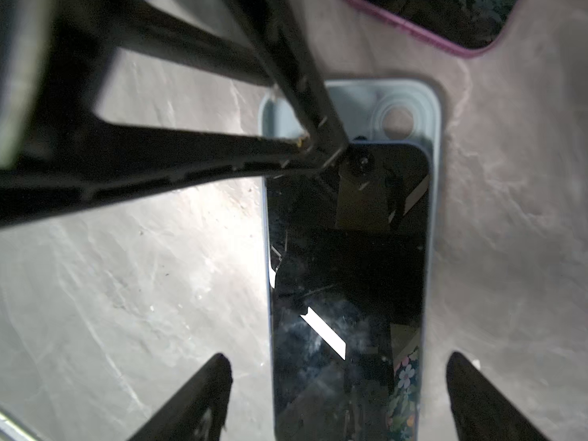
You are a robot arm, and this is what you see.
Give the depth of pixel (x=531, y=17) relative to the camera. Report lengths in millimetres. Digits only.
92
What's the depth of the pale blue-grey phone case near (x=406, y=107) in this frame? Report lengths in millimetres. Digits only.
109
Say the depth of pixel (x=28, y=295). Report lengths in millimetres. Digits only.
177
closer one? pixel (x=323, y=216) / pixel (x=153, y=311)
pixel (x=323, y=216)
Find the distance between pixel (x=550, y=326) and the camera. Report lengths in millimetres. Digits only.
114
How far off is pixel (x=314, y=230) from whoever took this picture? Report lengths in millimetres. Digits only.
129
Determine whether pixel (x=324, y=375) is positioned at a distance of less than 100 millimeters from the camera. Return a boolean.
false
